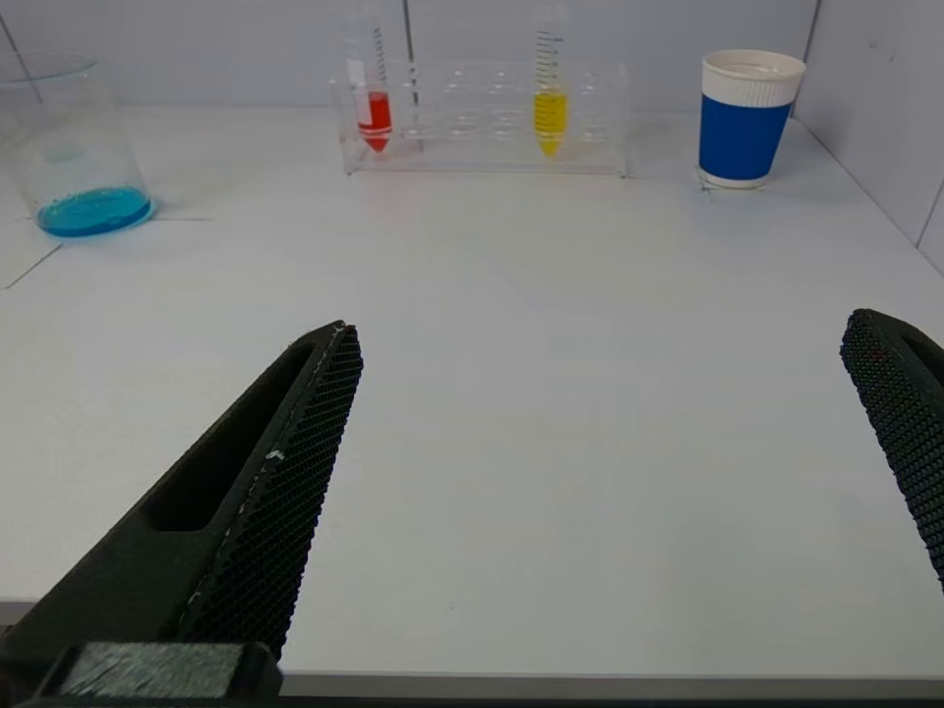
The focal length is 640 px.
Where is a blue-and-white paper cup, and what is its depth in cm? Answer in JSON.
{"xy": [750, 80], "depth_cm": 46.1}
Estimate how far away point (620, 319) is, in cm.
37.7
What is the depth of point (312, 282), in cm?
40.5
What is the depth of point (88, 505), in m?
0.266
